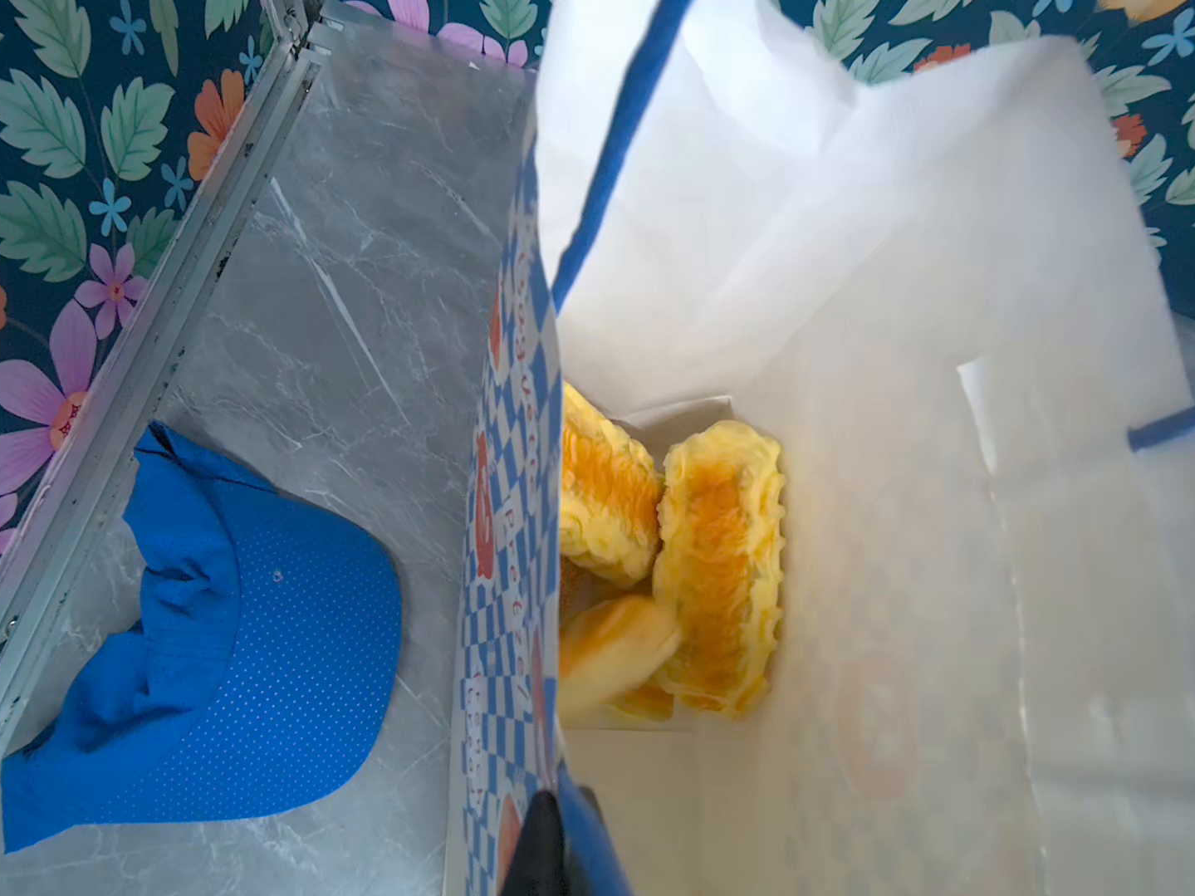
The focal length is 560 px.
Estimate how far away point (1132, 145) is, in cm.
45.8
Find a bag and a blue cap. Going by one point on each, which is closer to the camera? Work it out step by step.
Bag: pixel (873, 264), depth ≈ 17.7 cm
Blue cap: pixel (225, 707), depth ≈ 28.7 cm
Compare the depths: 17.7 < 28.7
Answer: bag
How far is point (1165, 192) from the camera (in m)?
0.480
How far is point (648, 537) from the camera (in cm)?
28.6
